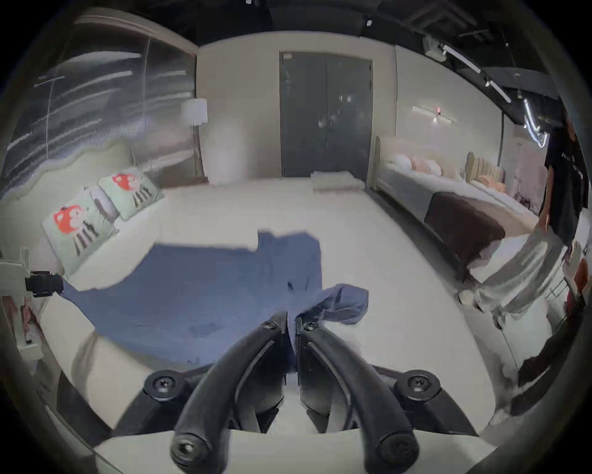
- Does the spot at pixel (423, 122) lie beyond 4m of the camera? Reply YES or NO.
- NO.
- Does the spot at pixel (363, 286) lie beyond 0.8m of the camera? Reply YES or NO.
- NO.
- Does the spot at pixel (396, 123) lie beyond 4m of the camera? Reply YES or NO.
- NO.
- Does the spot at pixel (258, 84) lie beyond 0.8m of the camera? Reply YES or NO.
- YES.
